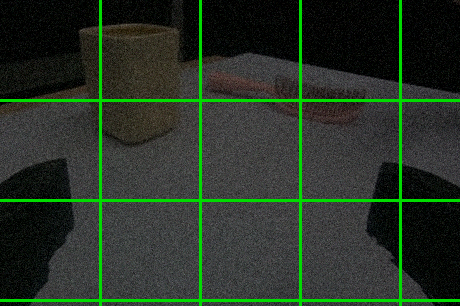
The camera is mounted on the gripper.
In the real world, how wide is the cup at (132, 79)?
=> 9.8 centimetres
